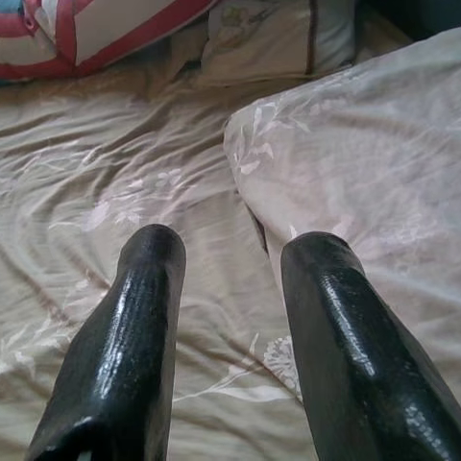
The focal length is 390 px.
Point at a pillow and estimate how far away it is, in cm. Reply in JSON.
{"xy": [261, 38], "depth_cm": 70.9}
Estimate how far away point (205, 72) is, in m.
0.743
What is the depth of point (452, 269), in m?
0.315
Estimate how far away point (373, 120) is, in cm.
44.0
